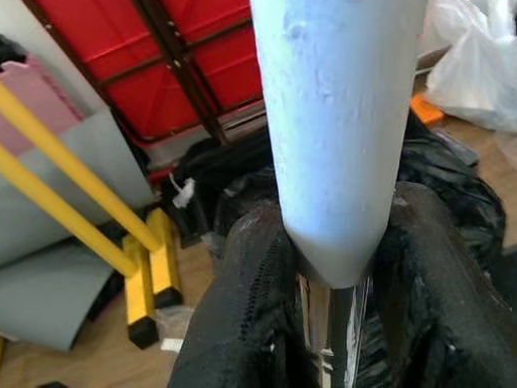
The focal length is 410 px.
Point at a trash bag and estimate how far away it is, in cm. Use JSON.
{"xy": [480, 83], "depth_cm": 96.9}
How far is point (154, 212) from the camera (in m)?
1.099
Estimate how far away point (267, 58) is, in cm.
6.9
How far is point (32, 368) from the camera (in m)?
0.957
